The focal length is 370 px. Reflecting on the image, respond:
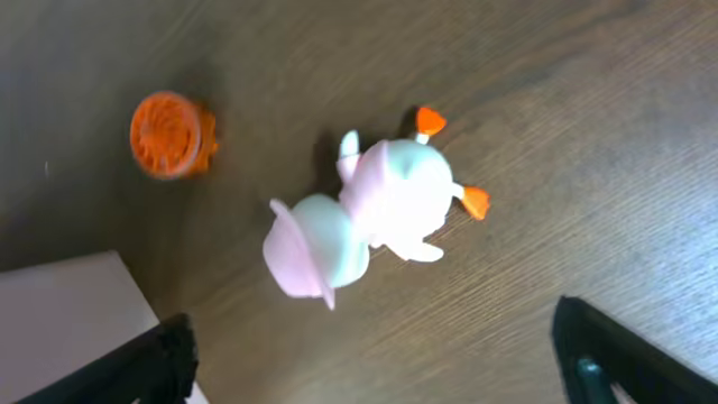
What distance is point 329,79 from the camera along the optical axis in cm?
22.2

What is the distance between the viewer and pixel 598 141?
18.8cm

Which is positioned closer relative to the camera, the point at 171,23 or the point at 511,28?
the point at 511,28

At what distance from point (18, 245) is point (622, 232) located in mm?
432

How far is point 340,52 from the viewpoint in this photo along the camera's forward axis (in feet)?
0.72

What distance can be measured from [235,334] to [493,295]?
0.564 ft

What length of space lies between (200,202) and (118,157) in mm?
76

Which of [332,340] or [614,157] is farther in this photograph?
[332,340]

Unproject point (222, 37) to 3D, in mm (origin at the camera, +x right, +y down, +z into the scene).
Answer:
(-88, -107, 238)

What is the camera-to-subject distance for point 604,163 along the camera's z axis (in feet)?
0.62

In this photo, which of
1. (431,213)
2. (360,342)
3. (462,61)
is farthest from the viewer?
(360,342)

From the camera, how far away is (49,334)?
20.4cm

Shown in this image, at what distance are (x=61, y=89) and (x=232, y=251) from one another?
0.19 metres

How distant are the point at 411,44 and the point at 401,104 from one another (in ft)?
0.11

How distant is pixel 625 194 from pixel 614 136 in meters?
0.03

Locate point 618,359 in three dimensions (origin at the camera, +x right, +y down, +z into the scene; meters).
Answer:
(0.050, 0.030, 0.069)

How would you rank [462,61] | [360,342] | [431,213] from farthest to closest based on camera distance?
[360,342]
[462,61]
[431,213]

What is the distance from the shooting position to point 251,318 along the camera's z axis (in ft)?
0.81

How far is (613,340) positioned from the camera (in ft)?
0.23

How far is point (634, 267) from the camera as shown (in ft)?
0.61

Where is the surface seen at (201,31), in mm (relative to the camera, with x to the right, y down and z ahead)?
(-103, -113, 242)

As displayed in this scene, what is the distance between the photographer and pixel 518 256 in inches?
7.93
